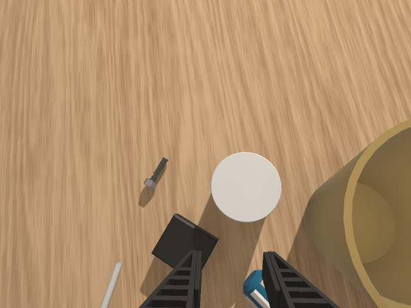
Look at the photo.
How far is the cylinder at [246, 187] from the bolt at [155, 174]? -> 3.1 in
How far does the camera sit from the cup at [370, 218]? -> 7.0 in
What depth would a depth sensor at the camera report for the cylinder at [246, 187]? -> 6.4 in
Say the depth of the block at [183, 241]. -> 6.9 in
